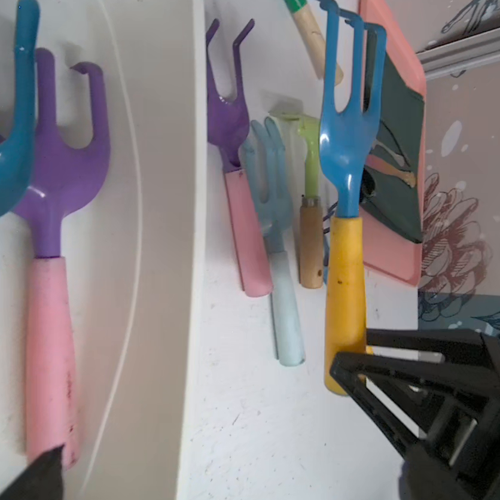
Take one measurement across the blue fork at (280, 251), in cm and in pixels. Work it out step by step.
True size ≈ 21.4 cm
Edges: (258, 122), (300, 363)
Apparent size = √((300 − 258)² + (363 − 122)²) = 245 px
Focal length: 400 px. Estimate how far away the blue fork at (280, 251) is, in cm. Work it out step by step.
Distance = focal length × true size ÷ apparent size = 400 × 21.4 ÷ 245 = 34.9 cm
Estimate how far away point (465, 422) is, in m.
0.204
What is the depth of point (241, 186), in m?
0.336
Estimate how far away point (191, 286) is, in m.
0.197
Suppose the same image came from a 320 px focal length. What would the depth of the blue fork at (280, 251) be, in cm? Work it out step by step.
Distance = focal length × true size ÷ apparent size = 320 × 21.4 ÷ 245 = 28.0 cm
